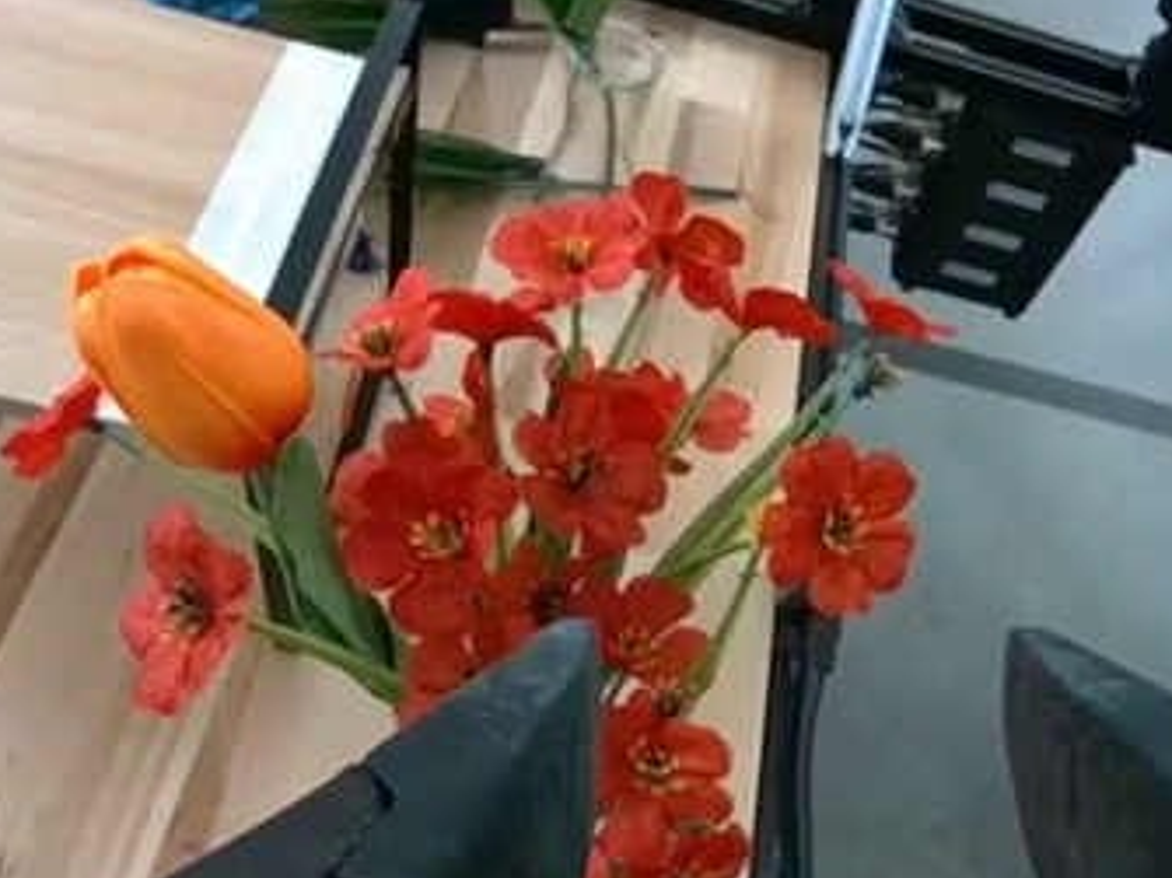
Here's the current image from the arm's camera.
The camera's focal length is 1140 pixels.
**Question:** Give an estimate of the overall length of the orange tulip at pixel (197,358).
**Answer:** It comes to about 1.7 inches.

**Question:** Can the hand, opened 2.7 inches, get around the orange tulip at pixel (197,358)? (Y/N)
**Answer:** Y.

